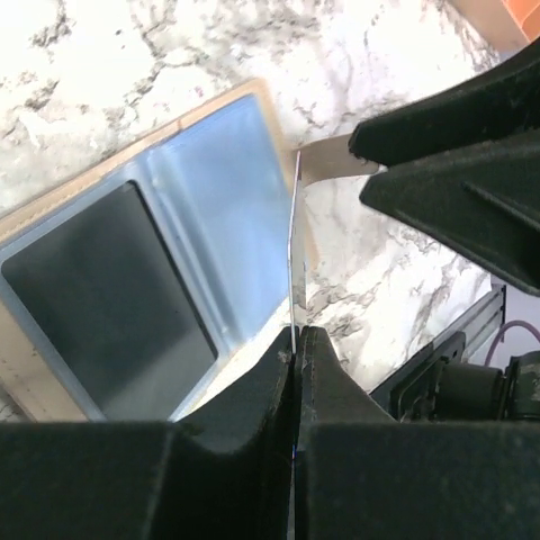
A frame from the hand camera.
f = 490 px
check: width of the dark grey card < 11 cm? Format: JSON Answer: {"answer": true}
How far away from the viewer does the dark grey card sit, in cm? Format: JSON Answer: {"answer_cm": 16.2}
